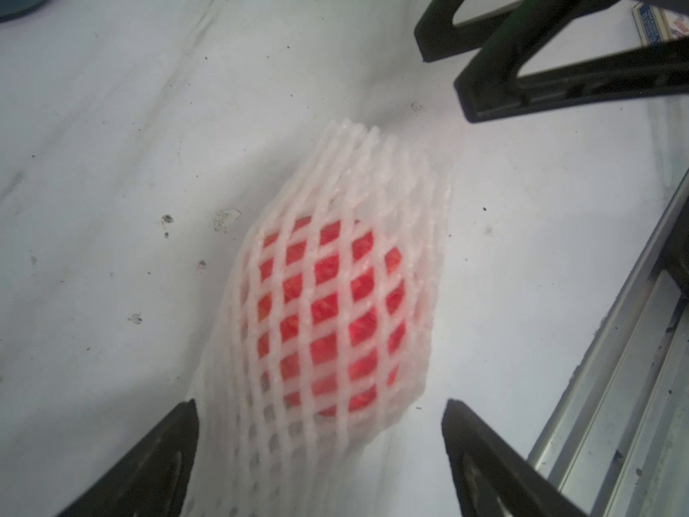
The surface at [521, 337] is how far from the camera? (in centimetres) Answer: 18 centimetres.
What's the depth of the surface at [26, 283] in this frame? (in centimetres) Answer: 10 centimetres.
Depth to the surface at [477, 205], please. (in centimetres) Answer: 19 centimetres.
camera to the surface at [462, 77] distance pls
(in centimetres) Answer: 8 centimetres.
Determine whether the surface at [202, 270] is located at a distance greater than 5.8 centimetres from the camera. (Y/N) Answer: Y.
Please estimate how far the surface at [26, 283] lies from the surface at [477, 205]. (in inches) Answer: 9 inches.
